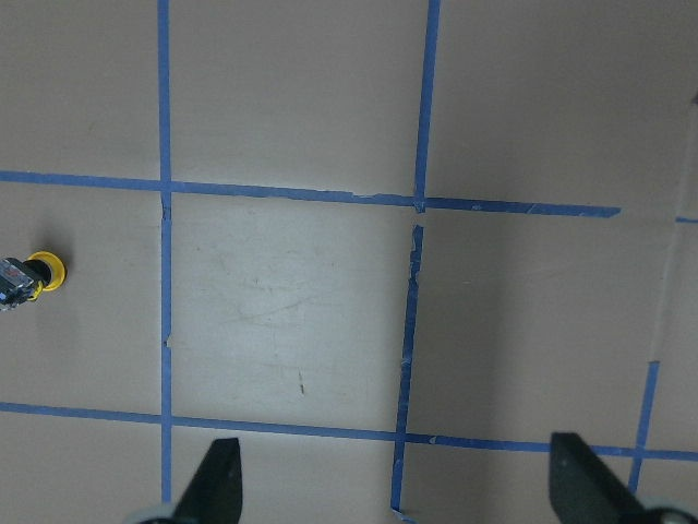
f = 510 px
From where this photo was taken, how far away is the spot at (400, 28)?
44.9 centimeters or so.

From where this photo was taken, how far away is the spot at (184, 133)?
47.1 centimeters or so.

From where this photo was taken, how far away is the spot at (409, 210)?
47.6 centimeters or so.

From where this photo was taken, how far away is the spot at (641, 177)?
46.4 centimeters or so.

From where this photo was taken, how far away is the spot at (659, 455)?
51.0 centimeters or so.

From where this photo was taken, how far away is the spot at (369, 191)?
47.5 centimeters or so.

